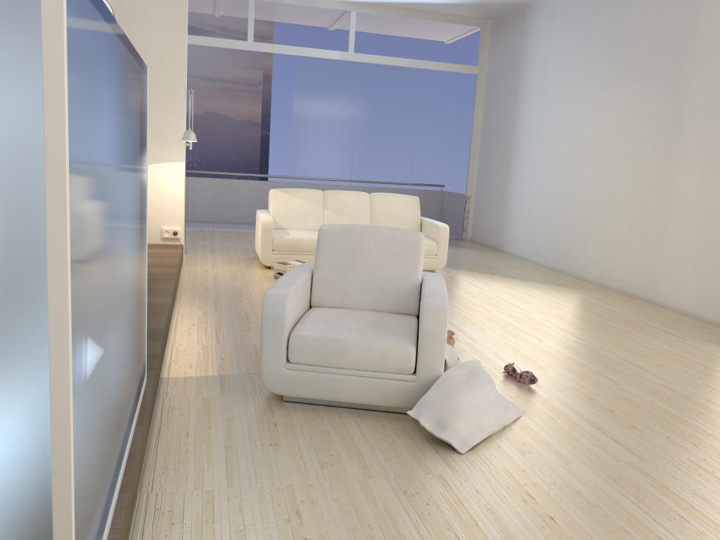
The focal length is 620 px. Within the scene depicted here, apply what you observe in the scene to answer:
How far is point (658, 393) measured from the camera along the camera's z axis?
3652 millimetres

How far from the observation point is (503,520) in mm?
2220

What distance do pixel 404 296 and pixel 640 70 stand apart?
183 inches

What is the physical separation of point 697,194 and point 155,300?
4.87 m

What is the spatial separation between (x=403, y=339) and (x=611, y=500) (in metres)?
1.15

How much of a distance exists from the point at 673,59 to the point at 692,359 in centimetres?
329

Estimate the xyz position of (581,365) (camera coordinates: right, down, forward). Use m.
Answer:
(1.46, 0.63, 4.10)

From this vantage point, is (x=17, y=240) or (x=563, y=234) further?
(x=563, y=234)

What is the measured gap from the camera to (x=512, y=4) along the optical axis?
899cm

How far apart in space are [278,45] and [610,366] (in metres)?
7.22

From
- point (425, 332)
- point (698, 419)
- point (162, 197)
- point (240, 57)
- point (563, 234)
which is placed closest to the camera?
point (425, 332)

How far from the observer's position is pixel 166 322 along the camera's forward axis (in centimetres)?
388

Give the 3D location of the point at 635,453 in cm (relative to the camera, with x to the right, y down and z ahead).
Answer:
(125, 83, 283)

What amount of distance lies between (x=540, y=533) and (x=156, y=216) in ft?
19.0

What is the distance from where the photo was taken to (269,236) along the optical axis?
264 inches

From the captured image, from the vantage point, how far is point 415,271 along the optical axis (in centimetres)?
356

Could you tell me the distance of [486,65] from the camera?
1019cm

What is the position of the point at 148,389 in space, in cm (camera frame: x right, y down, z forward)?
(-94, 53, 278)

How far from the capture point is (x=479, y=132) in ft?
34.0

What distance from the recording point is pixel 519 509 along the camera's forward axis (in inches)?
90.6

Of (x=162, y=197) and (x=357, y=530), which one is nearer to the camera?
(x=357, y=530)

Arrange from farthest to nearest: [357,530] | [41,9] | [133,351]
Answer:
[133,351] > [357,530] > [41,9]

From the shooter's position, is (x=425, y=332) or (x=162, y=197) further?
(x=162, y=197)
